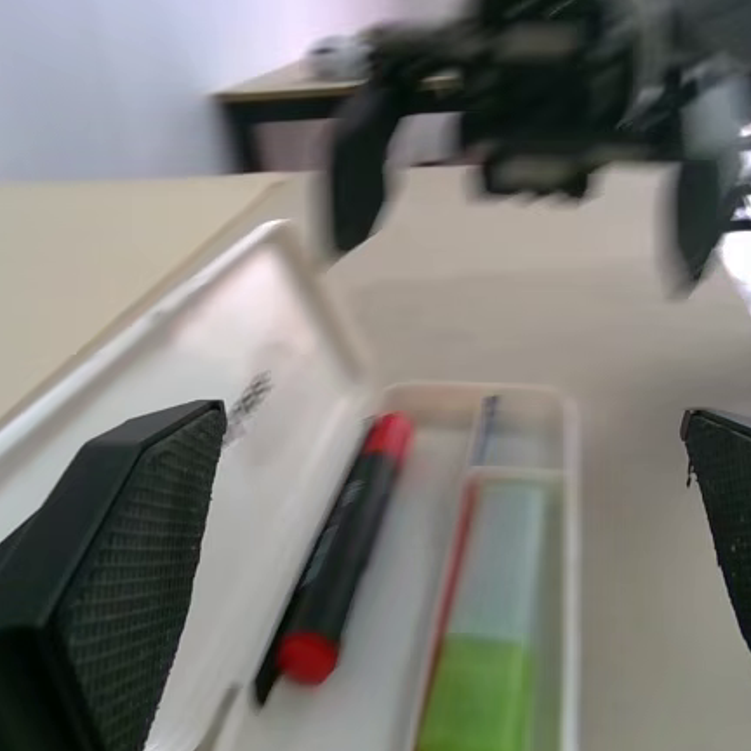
front-most of the slim red marker @ (338, 551), the short thick highlighter @ (492, 654) ... the short thick highlighter
the short thick highlighter @ (492, 654) to the slim red marker @ (338, 551) dist ... 3 inches
required jaw opening for the slim red marker @ (338, 551) ... 1 inch
